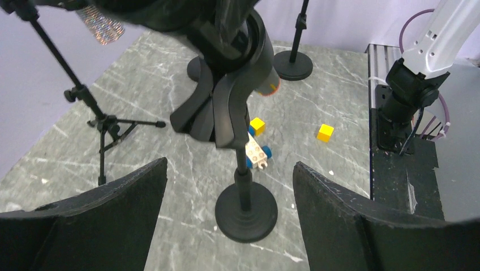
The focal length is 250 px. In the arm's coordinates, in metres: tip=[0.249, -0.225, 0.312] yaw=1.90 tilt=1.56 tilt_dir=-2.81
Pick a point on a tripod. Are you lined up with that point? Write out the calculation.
Tripod: at (105, 121)
Spot straight below the gripper: (245, 265)
Offset right in the image ≈ -0.260 m
Offset up in the image ≈ 0.227 m
Image right, in the arm's axes = (cos(yaw), sin(yaw)) = (cos(1.90), sin(1.90)) = (-0.323, 0.946)
Image up, in the arm's axes = (-sin(yaw), cos(yaw)) = (-0.946, -0.323)
Move = offset right · image right + offset up · image up = -0.260 · (-0.323, 0.946) + 0.227 · (-0.946, -0.323) = (-0.131, -0.319) m
Target = tip + move = (0.249, -0.225) + (-0.131, -0.319) = (0.118, -0.544) m
Length of the move = √((-0.131)² + (-0.319)²) = 0.345 m
Lined up (within 0.02 m)? 0.345 ≥ 0.02, so no
